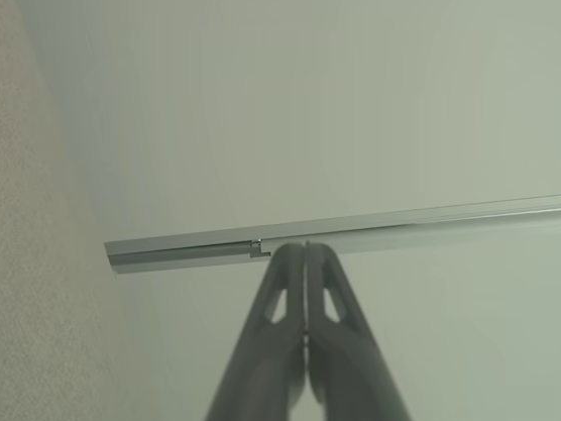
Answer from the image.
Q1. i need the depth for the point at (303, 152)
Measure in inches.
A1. 29.4in

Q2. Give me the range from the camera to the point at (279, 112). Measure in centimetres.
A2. 71.1cm

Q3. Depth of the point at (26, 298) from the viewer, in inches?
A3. 12.1in

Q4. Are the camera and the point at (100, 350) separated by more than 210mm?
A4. Yes

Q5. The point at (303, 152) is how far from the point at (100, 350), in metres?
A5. 0.434m

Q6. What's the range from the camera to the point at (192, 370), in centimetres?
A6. 95.0cm

